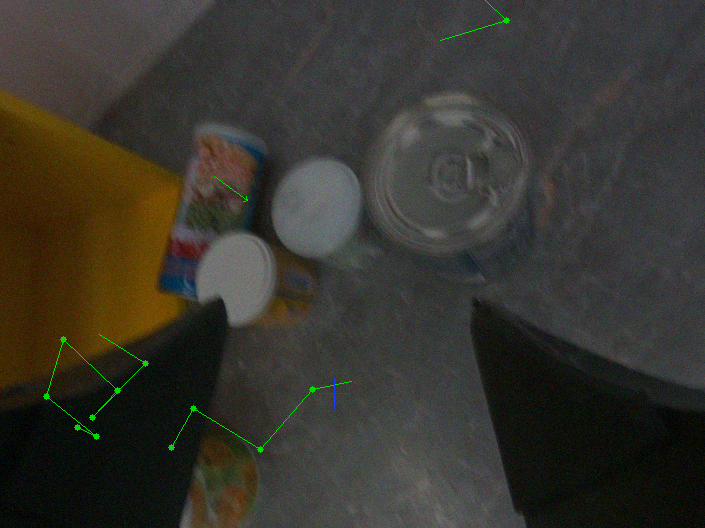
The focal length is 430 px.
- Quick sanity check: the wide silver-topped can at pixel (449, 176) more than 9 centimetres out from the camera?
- yes
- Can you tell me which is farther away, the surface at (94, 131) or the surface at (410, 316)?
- the surface at (94, 131)
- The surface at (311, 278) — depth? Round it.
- approximately 34 centimetres
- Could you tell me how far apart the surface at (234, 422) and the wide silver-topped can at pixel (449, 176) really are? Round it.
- approximately 28 centimetres
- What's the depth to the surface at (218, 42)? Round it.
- approximately 46 centimetres
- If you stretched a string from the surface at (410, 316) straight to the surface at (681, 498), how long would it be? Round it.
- approximately 26 centimetres
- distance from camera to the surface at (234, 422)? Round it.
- approximately 36 centimetres
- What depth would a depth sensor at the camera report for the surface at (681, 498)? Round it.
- approximately 6 centimetres
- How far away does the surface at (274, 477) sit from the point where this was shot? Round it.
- approximately 34 centimetres
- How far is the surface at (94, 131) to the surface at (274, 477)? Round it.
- approximately 46 centimetres
